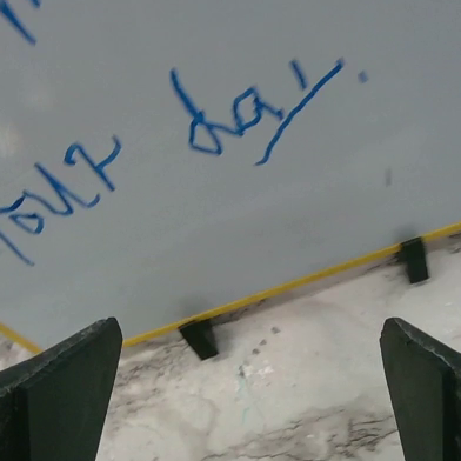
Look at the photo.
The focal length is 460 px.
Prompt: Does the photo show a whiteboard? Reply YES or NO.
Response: YES

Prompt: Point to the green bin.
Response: not in view

